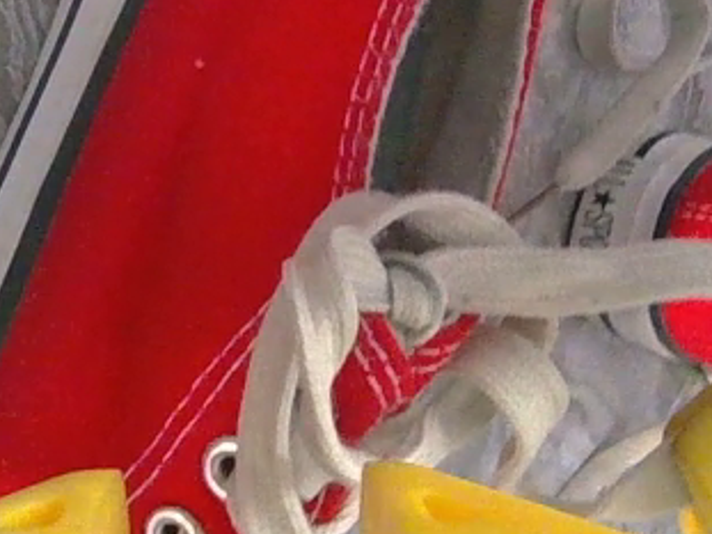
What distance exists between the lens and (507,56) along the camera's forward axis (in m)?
0.13

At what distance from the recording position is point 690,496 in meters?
0.13

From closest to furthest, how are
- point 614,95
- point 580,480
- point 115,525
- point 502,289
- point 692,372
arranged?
point 115,525, point 502,289, point 614,95, point 580,480, point 692,372

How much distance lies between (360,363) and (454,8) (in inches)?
2.16

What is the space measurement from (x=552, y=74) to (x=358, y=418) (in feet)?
0.54

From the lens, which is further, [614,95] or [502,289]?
[614,95]

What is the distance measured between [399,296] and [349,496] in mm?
29

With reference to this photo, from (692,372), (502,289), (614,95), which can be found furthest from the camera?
(692,372)

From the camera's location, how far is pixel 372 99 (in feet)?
0.37

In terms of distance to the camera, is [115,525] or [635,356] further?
[635,356]

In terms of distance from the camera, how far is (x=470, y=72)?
13.3 cm

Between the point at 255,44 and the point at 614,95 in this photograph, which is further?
the point at 614,95

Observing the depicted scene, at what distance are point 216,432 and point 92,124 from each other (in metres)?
0.05

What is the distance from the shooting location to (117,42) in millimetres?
131

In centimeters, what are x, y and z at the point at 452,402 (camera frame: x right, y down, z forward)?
(1.2, 1.8, 12.5)

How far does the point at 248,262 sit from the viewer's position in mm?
116

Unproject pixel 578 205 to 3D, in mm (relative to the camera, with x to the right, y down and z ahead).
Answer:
(64, -19, 274)

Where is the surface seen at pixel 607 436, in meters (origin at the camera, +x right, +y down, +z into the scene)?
(0.084, 0.056, 0.327)

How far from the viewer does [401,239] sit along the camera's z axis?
0.11 metres

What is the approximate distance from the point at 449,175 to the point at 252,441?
5.0 cm

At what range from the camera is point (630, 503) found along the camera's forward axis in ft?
0.45

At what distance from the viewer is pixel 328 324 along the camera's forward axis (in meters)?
0.10

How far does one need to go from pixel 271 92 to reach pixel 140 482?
55 millimetres
